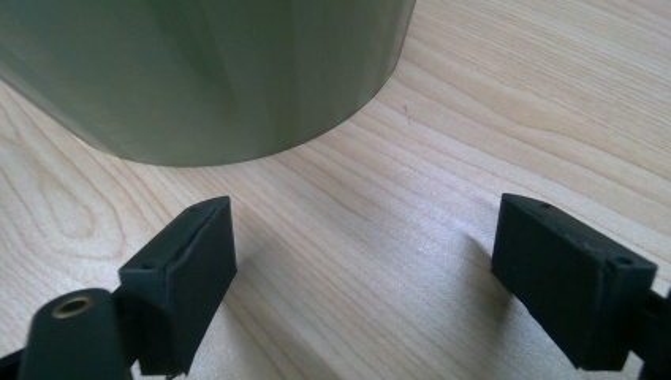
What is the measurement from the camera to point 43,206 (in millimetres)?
113

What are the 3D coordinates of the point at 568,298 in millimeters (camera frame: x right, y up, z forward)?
(44, -21, 65)

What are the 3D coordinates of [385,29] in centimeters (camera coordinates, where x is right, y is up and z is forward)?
(1.6, 5.0, 10.7)

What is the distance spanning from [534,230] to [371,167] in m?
0.06

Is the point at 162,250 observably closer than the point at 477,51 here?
Yes

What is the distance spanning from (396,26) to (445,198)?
5.9 cm

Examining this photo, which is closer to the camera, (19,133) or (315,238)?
(315,238)

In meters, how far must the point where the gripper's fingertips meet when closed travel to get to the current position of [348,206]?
0.004

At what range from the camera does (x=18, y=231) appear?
0.358 feet

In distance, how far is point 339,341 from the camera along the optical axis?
0.09 m

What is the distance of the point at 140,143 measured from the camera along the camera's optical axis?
0.11 m

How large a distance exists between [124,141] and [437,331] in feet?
0.36

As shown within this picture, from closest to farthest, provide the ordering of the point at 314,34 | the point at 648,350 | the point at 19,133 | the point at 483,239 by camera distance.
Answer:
1. the point at 648,350
2. the point at 314,34
3. the point at 483,239
4. the point at 19,133

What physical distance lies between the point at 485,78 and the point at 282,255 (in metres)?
0.11

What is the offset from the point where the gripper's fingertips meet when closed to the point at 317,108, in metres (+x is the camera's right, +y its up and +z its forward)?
(-0.015, 0.033, 0.000)

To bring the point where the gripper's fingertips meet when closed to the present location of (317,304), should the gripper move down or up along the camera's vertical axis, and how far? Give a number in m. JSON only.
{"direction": "down", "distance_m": 0.026}

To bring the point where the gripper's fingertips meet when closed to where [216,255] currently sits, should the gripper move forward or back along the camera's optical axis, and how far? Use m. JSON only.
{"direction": "back", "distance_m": 0.034}

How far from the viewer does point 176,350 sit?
6.1cm

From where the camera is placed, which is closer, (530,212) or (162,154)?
(530,212)

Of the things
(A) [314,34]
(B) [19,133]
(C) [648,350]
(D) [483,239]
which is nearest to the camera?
(C) [648,350]

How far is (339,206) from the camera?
0.369ft

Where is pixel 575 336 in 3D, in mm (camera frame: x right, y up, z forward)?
(45, -27, 63)

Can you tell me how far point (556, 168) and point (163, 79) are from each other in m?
0.12

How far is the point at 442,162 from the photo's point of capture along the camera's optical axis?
120 mm

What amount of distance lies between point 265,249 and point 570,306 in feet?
0.26

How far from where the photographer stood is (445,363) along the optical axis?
88 millimetres

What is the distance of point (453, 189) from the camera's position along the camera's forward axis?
0.378ft
